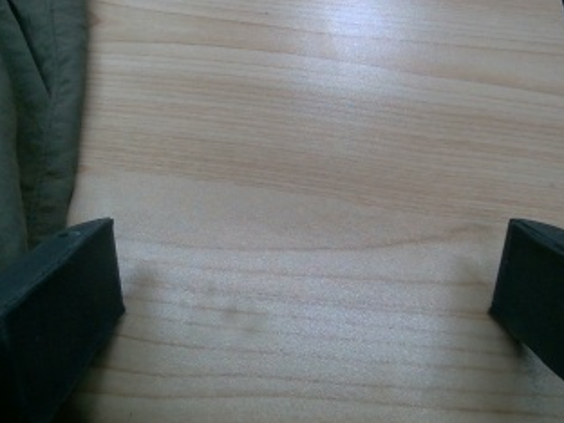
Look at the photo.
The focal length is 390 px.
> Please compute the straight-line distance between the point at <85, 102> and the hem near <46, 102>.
1.2 cm
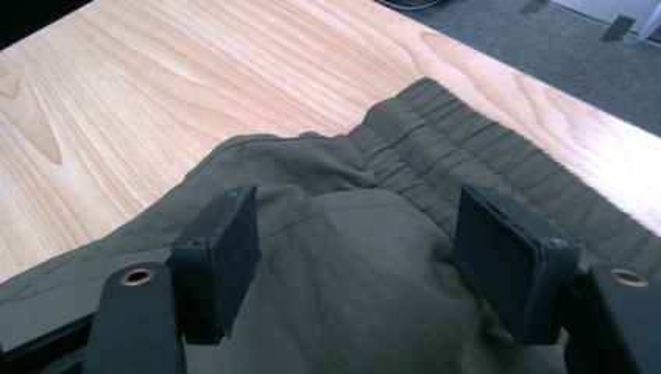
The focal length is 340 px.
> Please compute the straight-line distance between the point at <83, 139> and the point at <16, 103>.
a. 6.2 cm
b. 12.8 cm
a
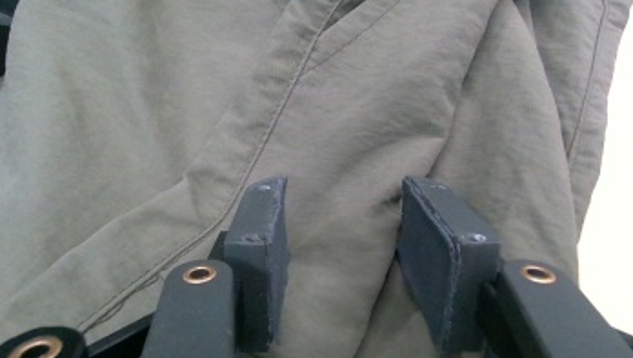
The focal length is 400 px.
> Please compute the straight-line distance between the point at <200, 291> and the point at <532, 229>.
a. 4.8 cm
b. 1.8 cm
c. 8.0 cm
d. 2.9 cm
c
